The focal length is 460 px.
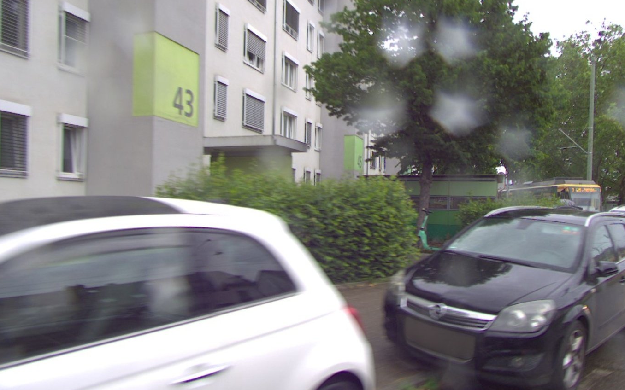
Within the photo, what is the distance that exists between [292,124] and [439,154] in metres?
11.9

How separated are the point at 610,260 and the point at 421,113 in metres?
9.40

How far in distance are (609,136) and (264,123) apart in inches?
1039

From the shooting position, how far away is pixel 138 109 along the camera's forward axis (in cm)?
1152

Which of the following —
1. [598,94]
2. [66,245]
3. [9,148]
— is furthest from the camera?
[598,94]

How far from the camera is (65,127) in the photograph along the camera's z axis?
39.1ft

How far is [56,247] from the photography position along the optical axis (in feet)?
5.42

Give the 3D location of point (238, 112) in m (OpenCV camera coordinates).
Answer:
(-3.06, -3.34, 19.21)

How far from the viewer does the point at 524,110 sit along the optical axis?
12790 millimetres

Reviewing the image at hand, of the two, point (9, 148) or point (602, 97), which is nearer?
point (9, 148)

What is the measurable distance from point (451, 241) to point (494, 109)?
27.3 ft

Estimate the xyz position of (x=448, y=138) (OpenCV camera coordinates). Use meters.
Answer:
(4.05, -1.62, 13.66)

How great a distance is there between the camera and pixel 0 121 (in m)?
10.3

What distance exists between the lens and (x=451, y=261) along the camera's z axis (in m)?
4.51

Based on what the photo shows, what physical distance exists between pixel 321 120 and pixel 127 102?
17.2 m

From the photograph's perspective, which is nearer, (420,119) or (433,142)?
(433,142)

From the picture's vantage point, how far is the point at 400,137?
13.8 metres

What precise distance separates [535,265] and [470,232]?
1.21 metres

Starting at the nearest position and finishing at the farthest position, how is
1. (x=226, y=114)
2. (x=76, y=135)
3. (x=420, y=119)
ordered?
(x=76, y=135) → (x=420, y=119) → (x=226, y=114)

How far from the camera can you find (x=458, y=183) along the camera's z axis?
15742mm

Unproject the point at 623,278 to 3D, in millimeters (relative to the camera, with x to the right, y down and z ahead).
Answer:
(3190, 827, 4656)

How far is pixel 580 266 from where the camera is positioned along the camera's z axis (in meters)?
4.18
